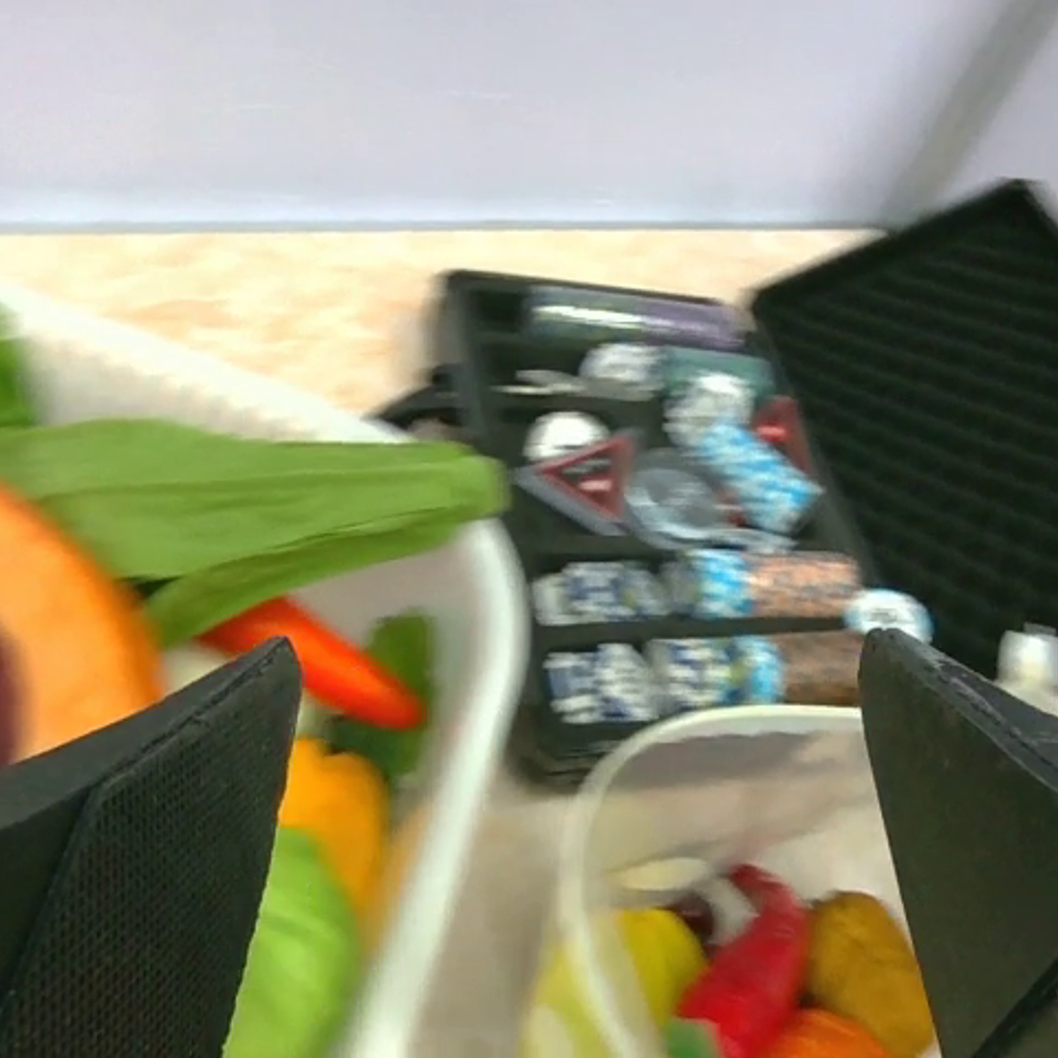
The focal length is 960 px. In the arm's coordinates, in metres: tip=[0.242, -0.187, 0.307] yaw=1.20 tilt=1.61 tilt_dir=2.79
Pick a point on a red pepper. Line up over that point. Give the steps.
Red pepper: pixel (743, 997)
Going straight down, the gripper lands at: (417, 963)
Error right in the picture ≈ 0.104 m
Error up in the picture ≈ 0.005 m (as if seen from straight overhead; perspective puts the point's pixel below the landing spot)
Picture right, in the arm's axes = (cos(yaw), sin(yaw)) = (cos(1.20), sin(1.20)) = (0.362, 0.932)
Picture up, in the arm's axes = (-sin(yaw), cos(yaw)) = (-0.932, 0.362)
Move = error right × picture right + error up × picture up = 0.104 × (0.362, 0.932) + 0.005 × (-0.932, 0.362) = (0.033, 0.099) m
Target = tip + move = (0.242, -0.187) + (0.033, 0.099) = (0.275, -0.088) m
Length of the move = √(0.033² + 0.099²) = 0.104 m
Lined up to begin with (within 0.02 m)? 0.104 ≥ 0.02, so no
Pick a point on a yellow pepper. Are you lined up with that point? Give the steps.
Yellow pepper: pixel (333, 805)
Going straight down, the gripper lands at: (417, 963)
Error right in the picture ≈ -0.028 m
Error up in the picture ≈ 0.075 m
Picture right, in the arm's axes = (cos(yaw), sin(yaw)) = (cos(1.20), sin(1.20)) = (0.362, 0.932)
Picture up, in the arm's axes = (-sin(yaw), cos(yaw)) = (-0.932, 0.362)
Move = error right × picture right + error up × picture up = -0.028 × (0.362, 0.932) + 0.075 × (-0.932, 0.362) = (-0.080, 0.001) m
Target = tip + move = (0.242, -0.187) + (-0.080, 0.001) = (0.162, -0.186) m
Length of the move = √((-0.080)² + 0.001²) = 0.080 m
Lined up (within 0.02 m)? 0.080 ≥ 0.02, so no
